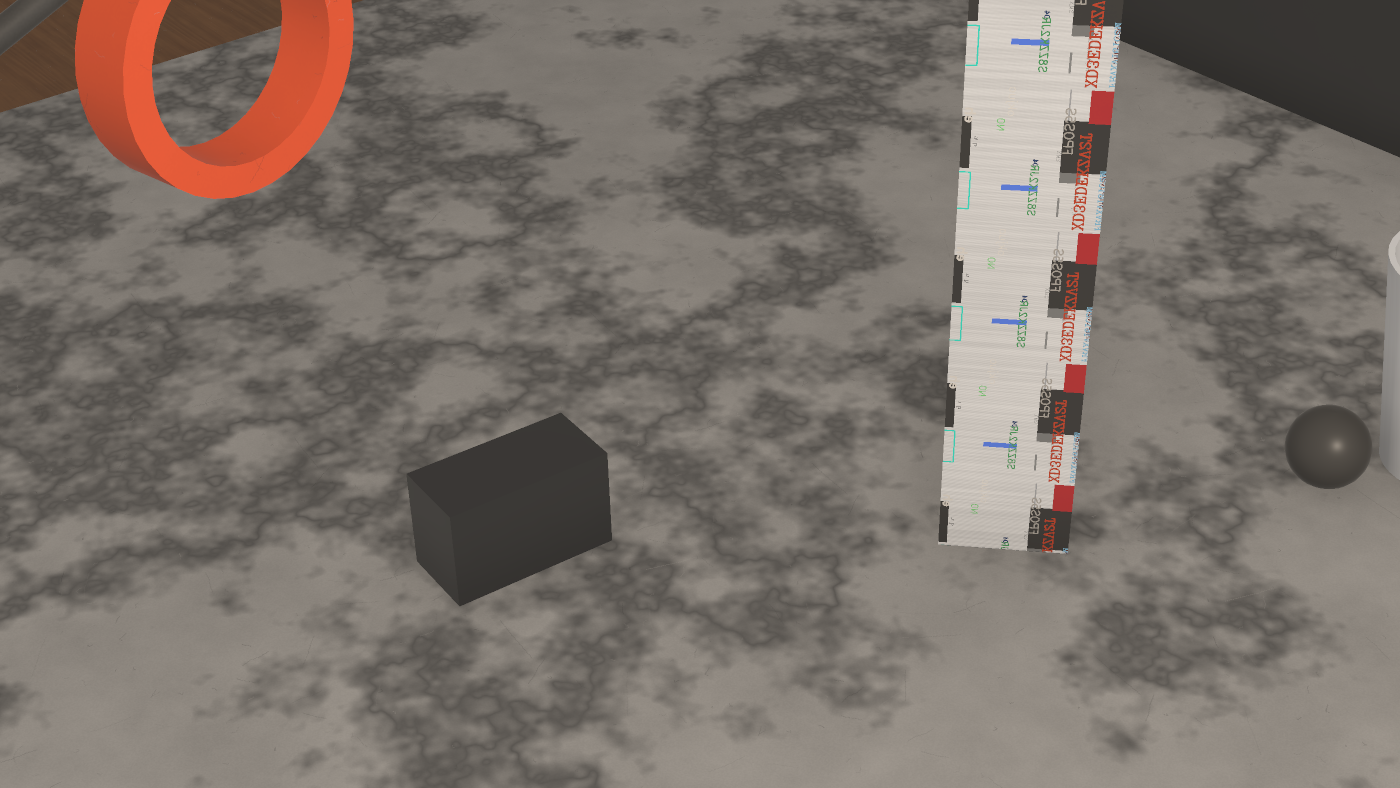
(1) distance from camera to the block at (510, 507)? [centimeters] Round it.
Solution: 92
(2) How far back from the lens is the ball at (1328, 446)? [centimeters] Round it.
Solution: 96
(3) Would you say point (1323, 370) sits under 60 centimeters away from the camera?
Solution: No
(4) Give the depth of point (1362, 434) relative to the camera. [centimeters] Round it.
Solution: 97
(5) The block at (510, 507) to point (945, 364), how far? [centimeters] Round it.
Solution: 28
(6) Would point (677, 655) be farther from the viewpoint than point (948, 93)?
Solution: No
(7) Depth reading at point (1067, 528)? [centimeters] Round it.
Solution: 94
(8) Depth reading at point (945, 364)? [centimeters] Round it.
Solution: 108
